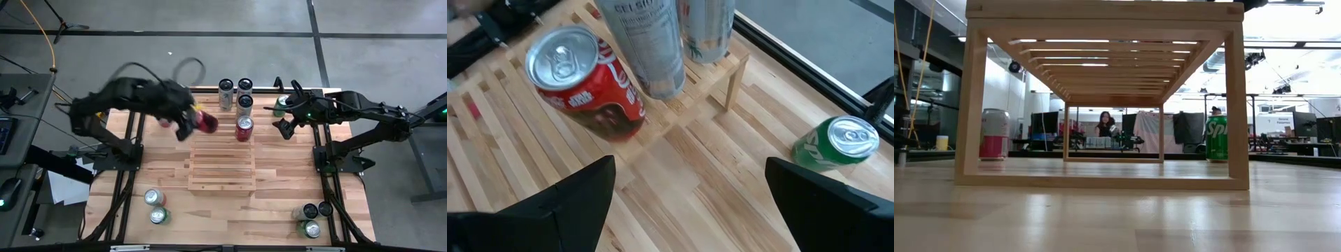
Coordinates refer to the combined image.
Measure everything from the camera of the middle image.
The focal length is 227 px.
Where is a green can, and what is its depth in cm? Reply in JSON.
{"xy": [838, 143], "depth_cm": 27.8}
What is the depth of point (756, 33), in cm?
47.1
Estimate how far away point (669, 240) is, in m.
0.38
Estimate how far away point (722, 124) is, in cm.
42.9
